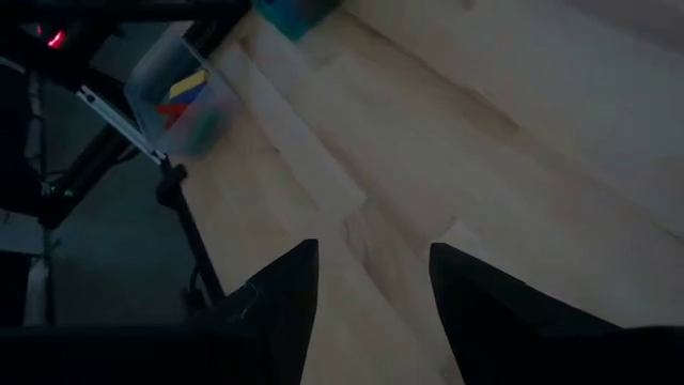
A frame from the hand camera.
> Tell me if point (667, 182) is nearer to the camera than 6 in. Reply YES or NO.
NO
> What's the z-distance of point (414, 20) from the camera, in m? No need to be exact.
around 0.39 m
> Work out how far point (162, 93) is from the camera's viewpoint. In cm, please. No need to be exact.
around 55 cm
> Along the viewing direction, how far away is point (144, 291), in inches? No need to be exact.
around 68 in
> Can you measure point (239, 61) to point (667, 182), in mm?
around 521 mm
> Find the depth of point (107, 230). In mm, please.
around 2081 mm
